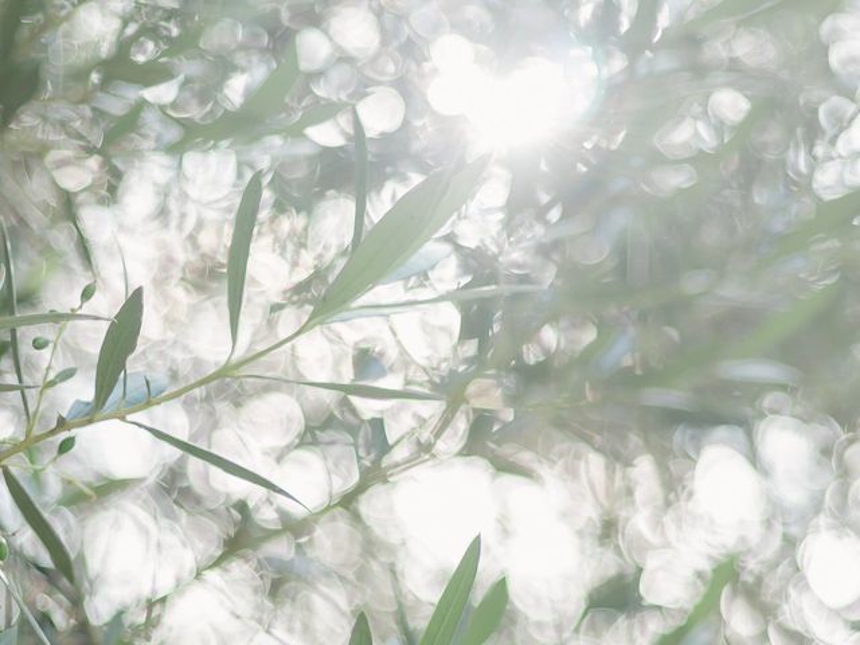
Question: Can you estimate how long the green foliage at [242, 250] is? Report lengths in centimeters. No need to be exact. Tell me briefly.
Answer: Estimated 5 cm.

